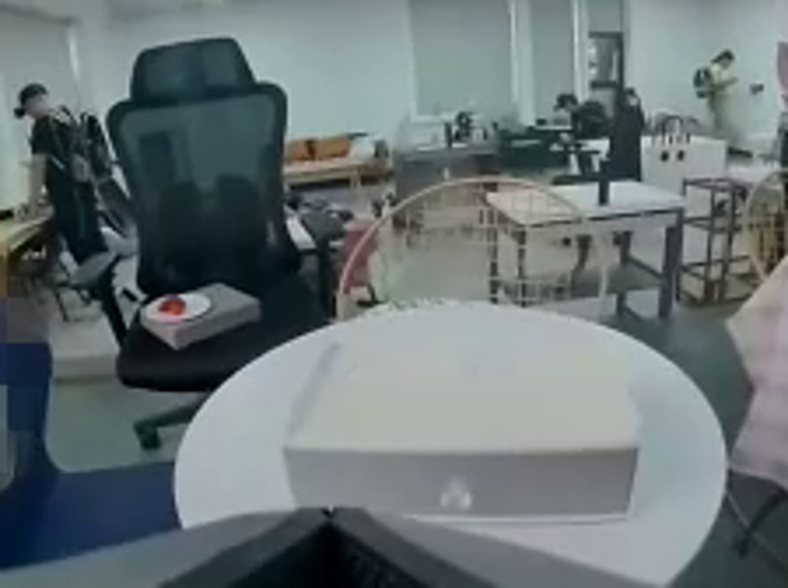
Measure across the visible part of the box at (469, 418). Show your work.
Real size: about 24.0 cm
Endpoints: (289, 414), (639, 422)
Size in pixels = sqrt((639 - 289)^2 + (422 - 414)^2) = 350 px
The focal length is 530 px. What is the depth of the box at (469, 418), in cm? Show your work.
Distance = focal length * real size / size in pixels = 530 * 24.0 / 350 = 36.3 cm
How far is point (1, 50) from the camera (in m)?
4.228
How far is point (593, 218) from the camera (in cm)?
179.2
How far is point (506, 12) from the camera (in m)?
5.564
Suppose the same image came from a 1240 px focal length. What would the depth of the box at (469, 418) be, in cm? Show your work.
Distance = focal length * real size / size in pixels = 1240 * 24.0 / 350 = 85.0 cm
